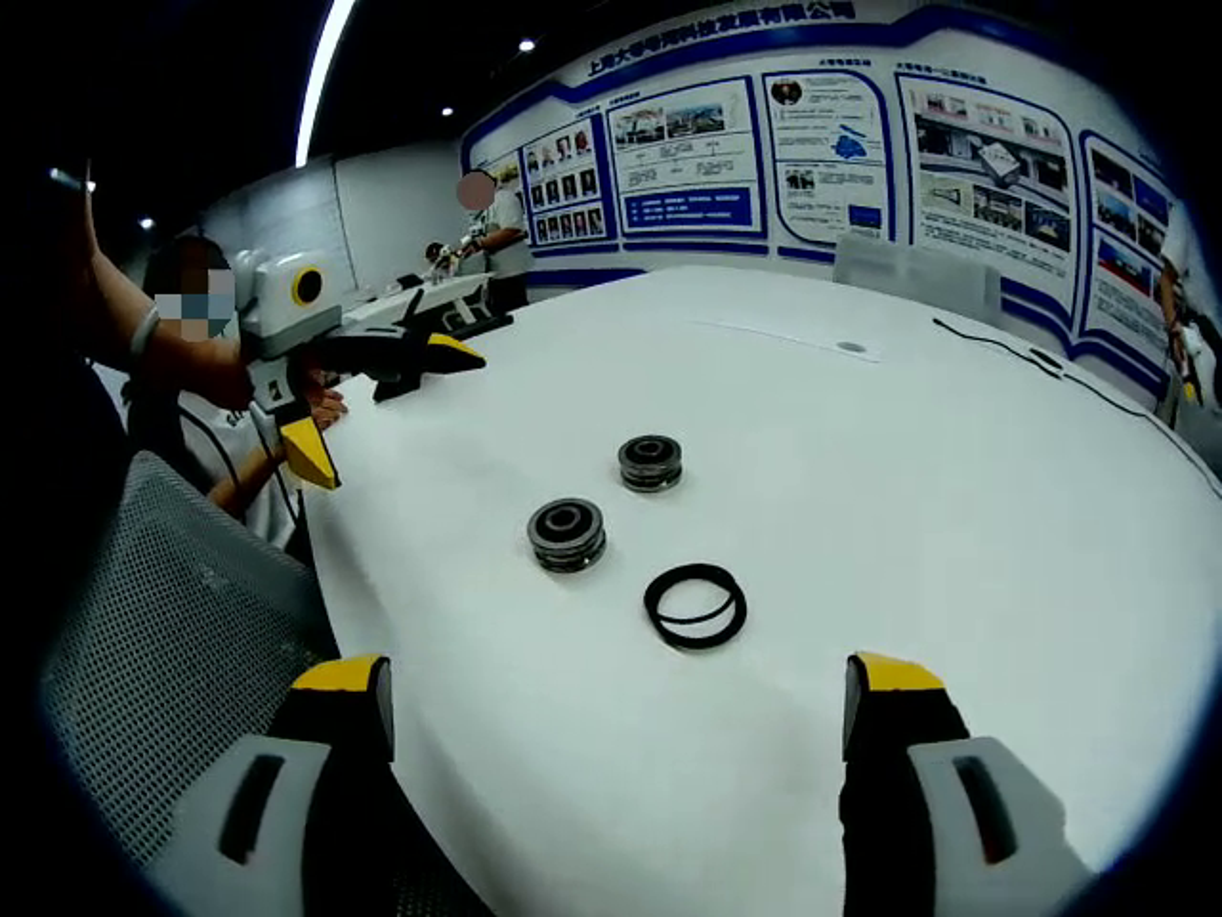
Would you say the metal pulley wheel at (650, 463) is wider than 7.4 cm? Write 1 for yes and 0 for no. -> 0
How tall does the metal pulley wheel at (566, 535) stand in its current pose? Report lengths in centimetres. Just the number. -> 2.1
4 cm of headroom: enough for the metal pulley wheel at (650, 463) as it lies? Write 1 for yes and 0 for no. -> 1
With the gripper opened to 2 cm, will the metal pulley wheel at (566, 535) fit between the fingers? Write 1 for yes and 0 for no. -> 0
